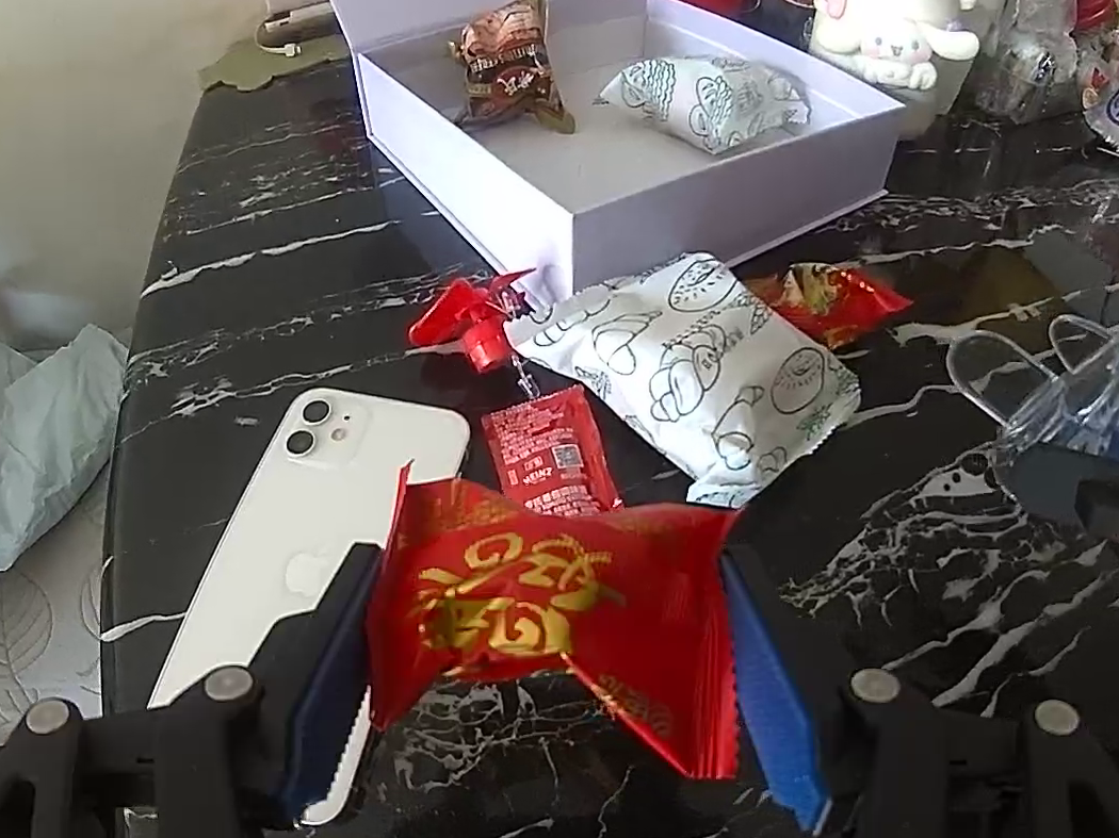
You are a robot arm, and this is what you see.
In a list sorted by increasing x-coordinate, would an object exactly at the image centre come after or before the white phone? After.
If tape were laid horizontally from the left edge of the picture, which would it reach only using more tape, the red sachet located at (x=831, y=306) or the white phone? The red sachet.
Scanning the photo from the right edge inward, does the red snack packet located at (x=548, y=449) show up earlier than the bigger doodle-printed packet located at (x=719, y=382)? No.
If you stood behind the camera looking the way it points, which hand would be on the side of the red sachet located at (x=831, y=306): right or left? Right.
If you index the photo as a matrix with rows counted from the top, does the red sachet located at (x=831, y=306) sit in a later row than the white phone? No.
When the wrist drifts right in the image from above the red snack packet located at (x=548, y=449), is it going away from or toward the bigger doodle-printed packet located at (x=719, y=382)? Toward.
